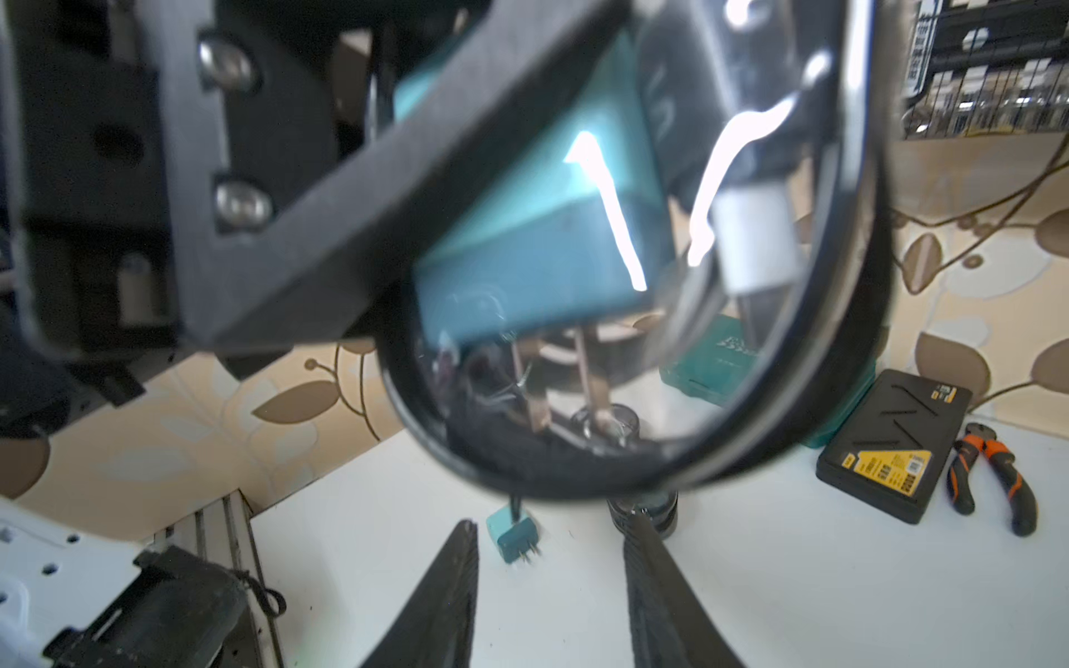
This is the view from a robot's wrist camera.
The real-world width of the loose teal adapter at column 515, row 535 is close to 4.5 cm.
